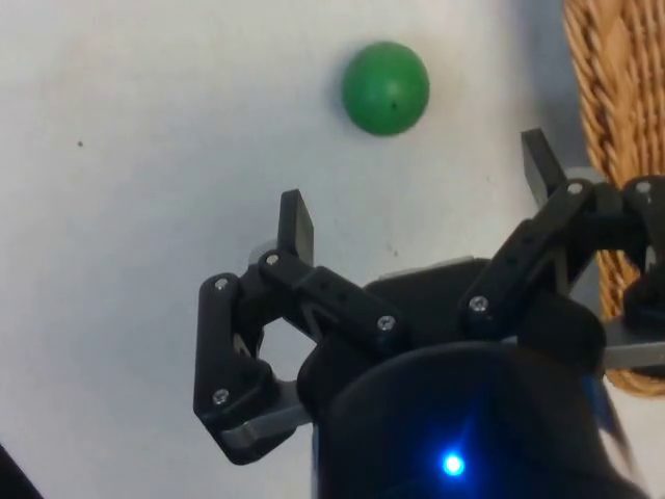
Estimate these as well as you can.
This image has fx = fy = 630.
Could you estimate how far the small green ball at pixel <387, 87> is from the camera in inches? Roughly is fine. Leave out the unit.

12

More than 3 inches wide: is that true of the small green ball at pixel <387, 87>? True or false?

false

